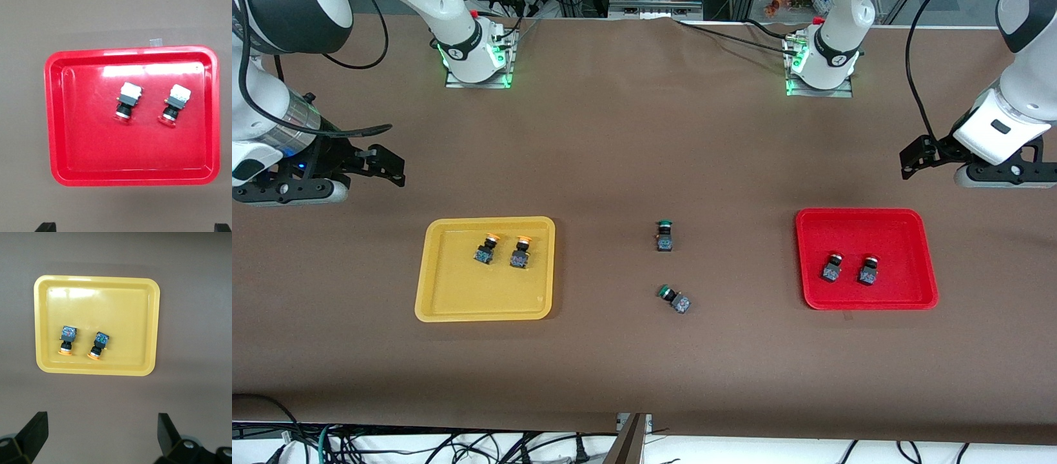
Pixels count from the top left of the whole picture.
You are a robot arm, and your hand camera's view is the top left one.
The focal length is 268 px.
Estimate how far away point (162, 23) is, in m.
0.513
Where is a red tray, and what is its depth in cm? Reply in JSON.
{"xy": [137, 153], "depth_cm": 54.1}
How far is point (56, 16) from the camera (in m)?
0.522
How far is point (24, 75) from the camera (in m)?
0.537
